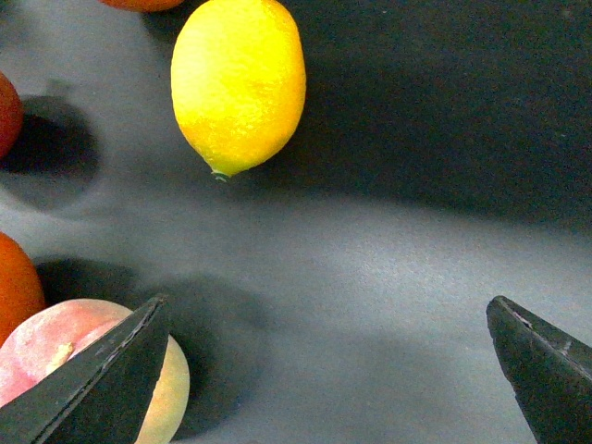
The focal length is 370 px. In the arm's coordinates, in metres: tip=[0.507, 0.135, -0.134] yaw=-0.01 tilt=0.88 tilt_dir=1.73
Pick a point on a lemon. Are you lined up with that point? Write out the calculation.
Lemon: at (238, 83)
Where the gripper would land, going straight down: (345, 331)
Offset right in the image: about -0.038 m
Offset up in the image: about 0.096 m
Image right, in the arm's axes = (cos(yaw), sin(yaw)) = (cos(-0.01), sin(-0.01)) = (1.000, -0.010)
Image up, in the arm's axes = (-sin(yaw), cos(yaw)) = (0.010, 1.000)
Move = offset right * image right + offset up * image up = -0.038 * (1.000, -0.010) + 0.096 * (0.010, 1.000) = (-0.037, 0.096) m
New position = tip + move = (0.507, 0.135) + (-0.037, 0.096) = (0.470, 0.231) m
Distance to move = sqrt((-0.037)^2 + 0.096^2) = 0.103 m
Lined up (within 0.02 m)? 0.103 >= 0.02, so no
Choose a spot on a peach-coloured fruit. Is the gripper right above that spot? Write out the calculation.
Peach-coloured fruit: at (55, 351)
Where the gripper would land, going straight down: (345, 331)
Offset right in the image: about -0.112 m
Offset up in the image: about -0.012 m
Image right, in the arm's axes = (cos(yaw), sin(yaw)) = (cos(-0.01), sin(-0.01)) = (1.000, -0.010)
Image up, in the arm's axes = (-sin(yaw), cos(yaw)) = (0.010, 1.000)
Move = offset right * image right + offset up * image up = -0.112 * (1.000, -0.010) + (-0.012) * (0.010, 1.000) = (-0.112, -0.011) m
New position = tip + move = (0.507, 0.135) + (-0.112, -0.011) = (0.395, 0.124) m
Distance to move = sqrt((-0.112)^2 + (-0.011)^2) = 0.113 m
Lined up (within 0.02 m)? 0.113 >= 0.02, so no
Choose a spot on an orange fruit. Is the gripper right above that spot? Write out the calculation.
Orange fruit: at (14, 288)
Where the gripper would land, going straight down: (345, 331)
Offset right in the image: about -0.160 m
Offset up in the image: about 0.016 m
Image right, in the arm's axes = (cos(yaw), sin(yaw)) = (cos(-0.01), sin(-0.01)) = (1.000, -0.010)
Image up, in the arm's axes = (-sin(yaw), cos(yaw)) = (0.010, 1.000)
Move = offset right * image right + offset up * image up = -0.160 * (1.000, -0.010) + 0.016 * (0.010, 1.000) = (-0.160, 0.018) m
New position = tip + move = (0.507, 0.135) + (-0.160, 0.018) = (0.347, 0.153) m
Distance to move = sqrt((-0.160)^2 + 0.018^2) = 0.161 m
Lined up (within 0.02 m)? 0.161 >= 0.02, so no
